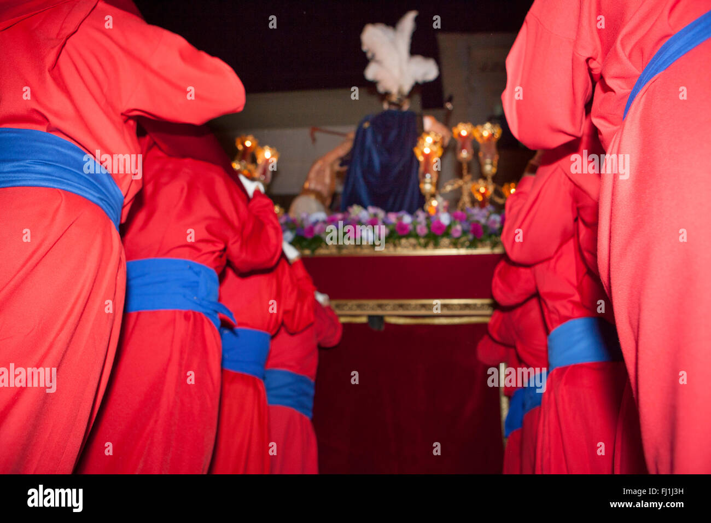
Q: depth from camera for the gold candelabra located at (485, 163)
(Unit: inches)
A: 185.4 inches.
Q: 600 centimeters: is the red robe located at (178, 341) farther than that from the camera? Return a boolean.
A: False
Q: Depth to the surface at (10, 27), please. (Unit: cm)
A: 201.6 centimeters.
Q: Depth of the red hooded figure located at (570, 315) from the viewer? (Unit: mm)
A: 2602 millimeters.
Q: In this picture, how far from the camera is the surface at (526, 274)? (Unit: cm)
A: 286.6 centimeters.
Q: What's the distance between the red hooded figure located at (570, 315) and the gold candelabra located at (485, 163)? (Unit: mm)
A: 2237 millimeters.
